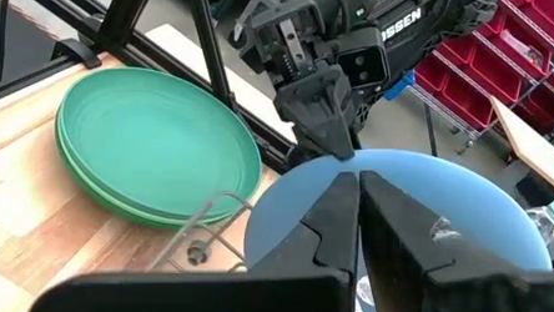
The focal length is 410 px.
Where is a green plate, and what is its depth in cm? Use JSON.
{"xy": [160, 146], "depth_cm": 53.2}
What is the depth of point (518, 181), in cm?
245.4
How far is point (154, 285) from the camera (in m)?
0.034
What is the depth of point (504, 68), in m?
3.488
